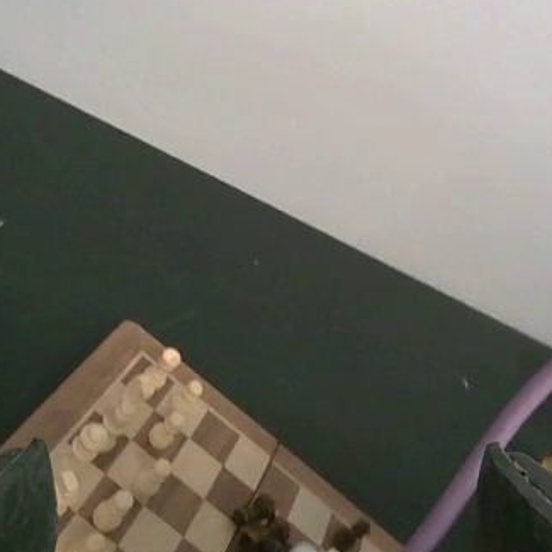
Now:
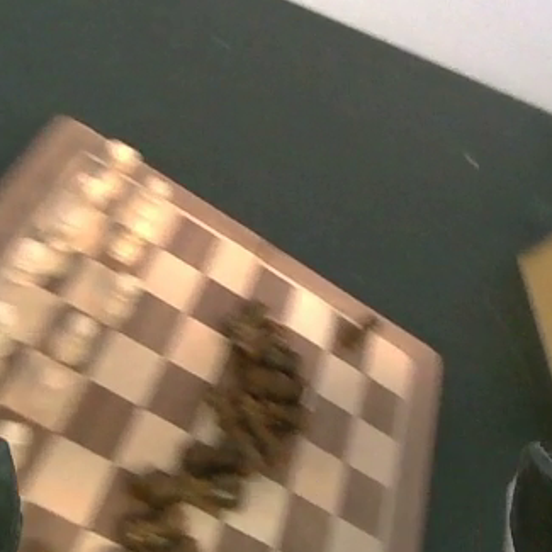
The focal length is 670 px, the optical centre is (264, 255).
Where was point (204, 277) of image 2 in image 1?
[221, 467]
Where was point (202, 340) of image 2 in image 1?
[215, 524]
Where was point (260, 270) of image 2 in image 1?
[269, 467]
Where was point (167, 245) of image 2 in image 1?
[195, 436]
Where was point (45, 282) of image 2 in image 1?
[95, 459]
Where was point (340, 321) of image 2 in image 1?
[335, 522]
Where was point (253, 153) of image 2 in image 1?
[274, 361]
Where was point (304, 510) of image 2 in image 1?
out of view
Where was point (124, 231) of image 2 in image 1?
[162, 421]
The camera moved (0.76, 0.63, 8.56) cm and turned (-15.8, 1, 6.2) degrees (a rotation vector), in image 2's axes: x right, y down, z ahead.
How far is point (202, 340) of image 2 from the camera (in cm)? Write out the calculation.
Match in image 1: (215, 524)
Lens distortion: small
With the camera's turn undone = (215, 524) rotated by (15.8, -1, -6.2) degrees = (225, 331)
Parallax in x = 225 - 202 = 23 px
Pixels from centre = 225 - 264 = -39 px
Depth = (focal length * move right - pixels from centre * move ahead) / parallax = (670 * 0.76 - (-39) * 8.56) / 23 = (509.2 - (-333.84)) / 23 = 843.04 / 23 = 36.7 cm
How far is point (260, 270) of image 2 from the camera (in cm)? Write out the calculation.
Match in image 1: (269, 467)
Lens distortion: small
With the camera's turn undone = (269, 467) rotated by (15.8, -1, -6.2) degrees = (269, 275)
Parallax in x = 269 - 260 = 9 px, too small to triangulate
Depth by eye ≈ 40.8 cm
